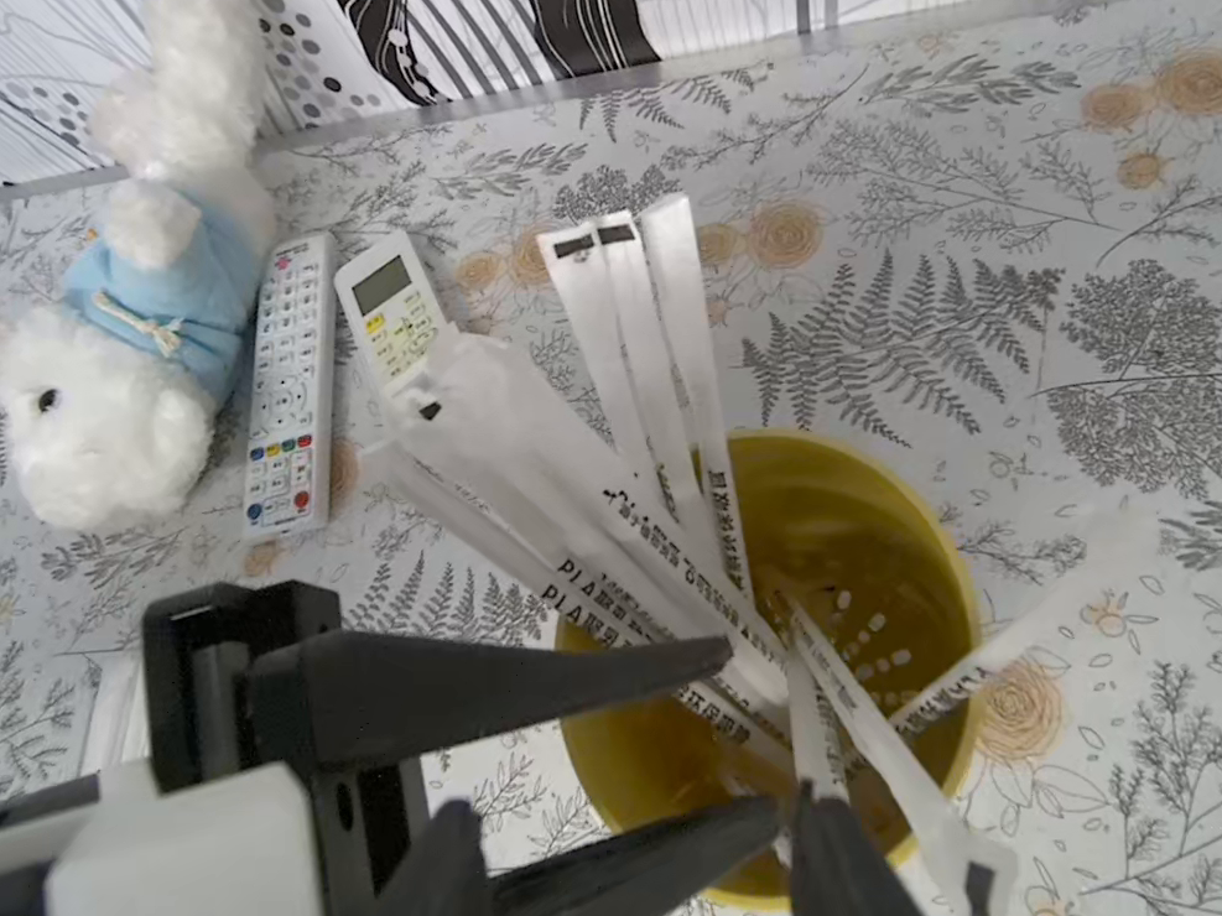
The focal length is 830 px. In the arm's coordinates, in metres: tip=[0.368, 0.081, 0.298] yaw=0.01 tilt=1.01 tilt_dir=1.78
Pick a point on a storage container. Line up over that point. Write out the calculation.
Storage container: at (901, 527)
Going straight down, the gripper lands at: (754, 857)
Error right in the picture ≈ 0.034 m
Error up in the picture ≈ 0.080 m
Picture right, in the arm's axes = (cos(yaw), sin(yaw)) = (cos(0.01), sin(0.01)) = (1.000, 0.010)
Picture up, in the arm's axes = (-sin(yaw), cos(yaw)) = (-0.010, 1.000)
Move = error right × picture right + error up × picture up = 0.034 × (1.000, 0.010) + 0.080 × (-0.010, 1.000) = (0.033, 0.080) m
Goal = tip + move = (0.368, 0.081) + (0.033, 0.080) = (0.401, 0.161) m
Distance to move = √(0.033² + 0.080²) = 0.087 m
Lined up already (within 0.02 m)? 0.087 ≥ 0.02, so no
